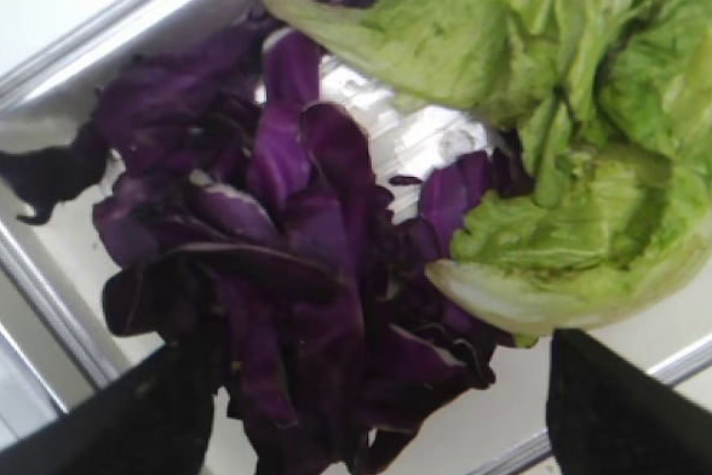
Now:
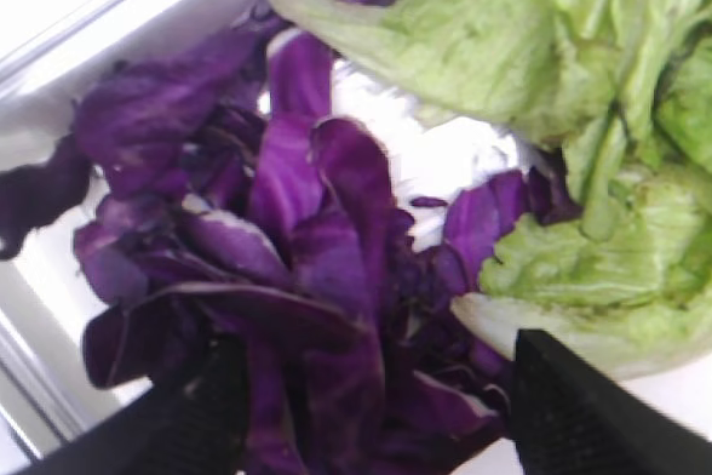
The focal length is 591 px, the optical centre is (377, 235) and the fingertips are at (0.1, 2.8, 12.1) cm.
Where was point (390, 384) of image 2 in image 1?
[369, 335]
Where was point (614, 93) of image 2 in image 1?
[556, 79]
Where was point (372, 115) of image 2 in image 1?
[354, 103]
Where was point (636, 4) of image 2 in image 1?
[575, 4]
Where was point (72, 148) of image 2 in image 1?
[92, 132]
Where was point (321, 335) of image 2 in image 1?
[308, 289]
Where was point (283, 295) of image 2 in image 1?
[276, 253]
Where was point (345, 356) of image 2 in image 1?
[329, 308]
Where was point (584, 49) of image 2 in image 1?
[530, 42]
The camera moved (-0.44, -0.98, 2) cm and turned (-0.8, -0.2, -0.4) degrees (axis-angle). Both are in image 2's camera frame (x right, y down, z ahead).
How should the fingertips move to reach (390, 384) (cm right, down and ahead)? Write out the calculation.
Same point in image 1: (369, 335)
Lens distortion: small
Without the rotation = (369, 335) rotated by (0.8, 0.2, 0.4) degrees = (370, 326)
Parallax in y = 326 - 384 = -58 px
Pixels from centre = 326 - 235 = 91 px
Depth = (focal length * move down - pixels from centre * move ahead) / parallax = (591 * (-0.98) - 91 * 2) / (-58) = (-579.18 - 182) / (-58) = -761.18 / (-58) = 13.1 cm
Right of the camera = (x - centre x) * depth / focal length = (390 - 377) * 13.1 / 591 = 0.3 cm
Down from the camera = (y - centre y) * depth / focal length = (384 - 235) * 13.1 / 591 = 3.3 cm
From the fingertips = (right, down, depth) - fingertips = (0.3, 3.3, 13.1) - (0.1, 2.8, 12.1) = (0.2, 0.5, 1.0) cm
Is that point where the fingertips would close? maybe
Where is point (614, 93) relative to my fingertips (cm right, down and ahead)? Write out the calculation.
Same point in image 1: (556, 79)
Lens distortion: small
Without the rotation = (556, 79) rotated by (0.8, 0.2, 0.4) degrees = (560, 71)
Parallax in x = 560 - 614 = -54 px
Pixels from centre = 560 - 377 = 183 px
Depth = (focal length * move right - pixels from centre * move ahead) / parallax = (591 * (-0.44) - 183 * 2) / (-54) = (-260.04 - 366) / (-54) = -626.04 / (-54) = 11.6 cm
Right of the camera = (x - centre x) * depth / focal length = (614 - 377) * 11.6 / 591 = 4.7 cm
Down from the camera = (y - centre y) * depth / focal length = (93 - 235) * 11.6 / 591 = -2.8 cm
From the fingertips = (right, down, depth) - fingertips = (4.7, -2.8, 11.6) - (0.1, 2.8, 12.1) = (4.6, -5.6, -0.5) cm
Is that point where the fingertips would close? no
